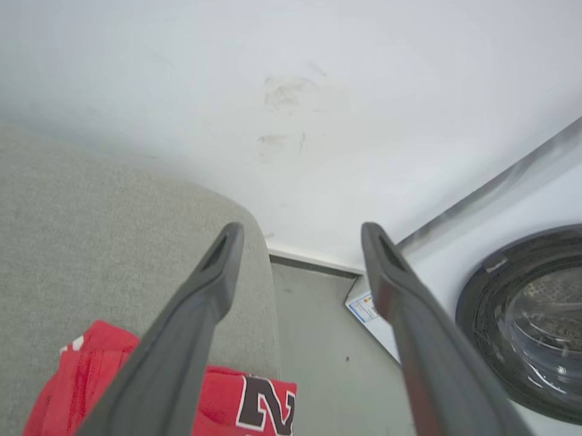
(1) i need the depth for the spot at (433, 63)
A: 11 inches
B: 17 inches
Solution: B
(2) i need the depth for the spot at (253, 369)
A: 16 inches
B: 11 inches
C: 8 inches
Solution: B
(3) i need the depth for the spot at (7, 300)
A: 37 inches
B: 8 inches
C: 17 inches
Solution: B
